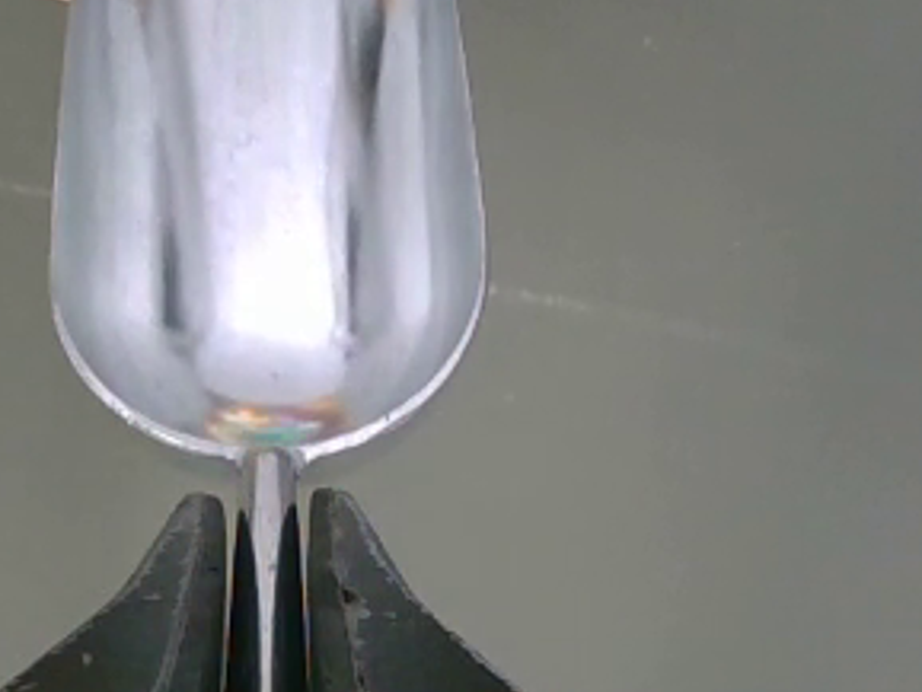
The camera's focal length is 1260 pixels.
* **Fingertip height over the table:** 136 mm
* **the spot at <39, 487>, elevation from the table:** 0 mm
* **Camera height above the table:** 267 mm
